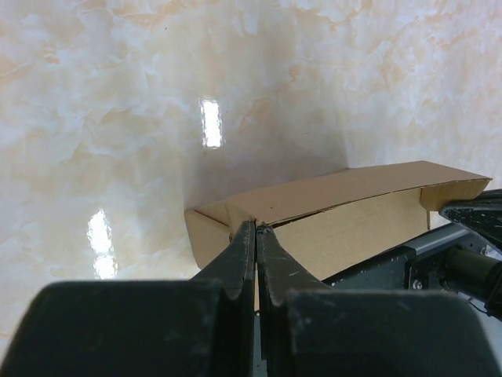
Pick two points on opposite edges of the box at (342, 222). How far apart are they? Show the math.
Physical size ≈ 6.7 cm
Endpoints: (332, 174), (352, 265)
Size in the image = √((352 − 332)² + (265 − 174)²) = 93 px
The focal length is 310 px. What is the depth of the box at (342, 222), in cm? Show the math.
Distance = focal length × physical size ÷ size in the image = 310 × 6.7 ÷ 93 = 22.3 cm
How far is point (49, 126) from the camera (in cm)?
19.4
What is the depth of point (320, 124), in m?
0.299
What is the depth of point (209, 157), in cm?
25.1
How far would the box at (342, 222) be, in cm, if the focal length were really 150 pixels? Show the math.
Distance = focal length × physical size ÷ size in the image = 150 × 6.7 ÷ 93 = 10.8 cm
